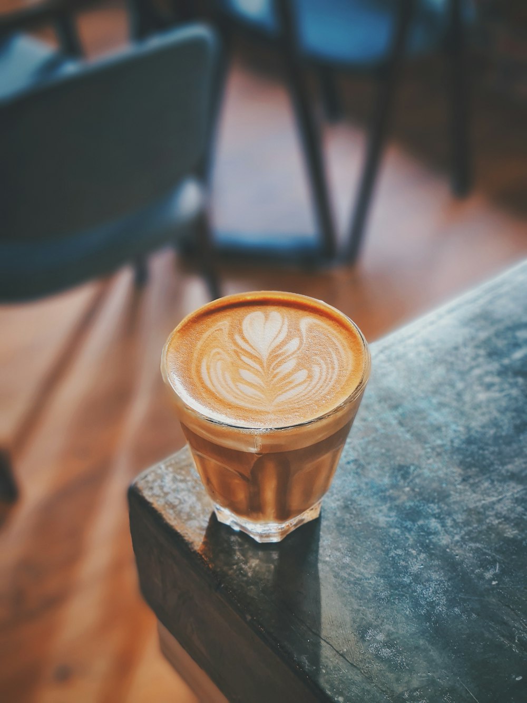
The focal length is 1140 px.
- camera range to the thick glass base: 50cm
- depth of the glass coffee cup: 47cm
- distance camera to the glass rim: 45cm
- greater camera distance (the spot at (313,414), the spot at (366,460)): the spot at (366,460)
- the brown crema camera range: 49cm
- the spot at (370,488) distance to camera: 52cm
- depth of the spot at (346,602): 48cm
